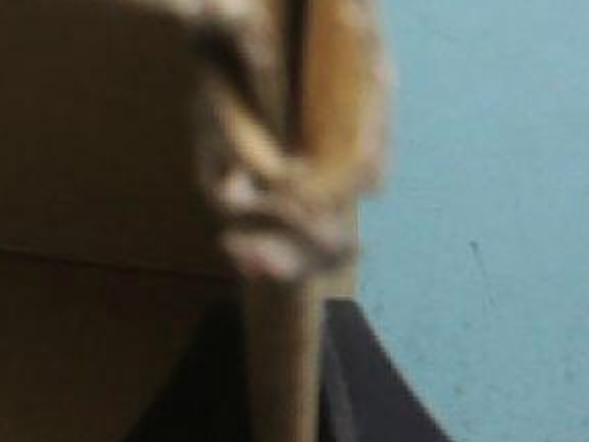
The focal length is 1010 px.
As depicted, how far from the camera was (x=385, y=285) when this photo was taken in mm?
285

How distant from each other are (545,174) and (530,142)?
0.50 inches

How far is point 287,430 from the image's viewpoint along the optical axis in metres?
0.091

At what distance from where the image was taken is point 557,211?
0.995 feet

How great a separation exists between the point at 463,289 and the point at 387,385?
0.190 meters

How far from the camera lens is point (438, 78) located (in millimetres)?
328

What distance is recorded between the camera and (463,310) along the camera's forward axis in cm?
28.2

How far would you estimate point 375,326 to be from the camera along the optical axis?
27.8 cm

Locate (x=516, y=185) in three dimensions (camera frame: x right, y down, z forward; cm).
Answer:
(6.7, -1.1, 30.7)

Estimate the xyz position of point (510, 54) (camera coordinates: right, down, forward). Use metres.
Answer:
(0.072, -0.056, 0.337)

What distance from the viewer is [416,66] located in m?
0.330

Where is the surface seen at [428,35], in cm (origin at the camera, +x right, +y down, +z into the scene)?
(4.6, -6.3, 33.9)

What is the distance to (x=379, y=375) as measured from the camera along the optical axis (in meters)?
0.102

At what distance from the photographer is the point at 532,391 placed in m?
0.271
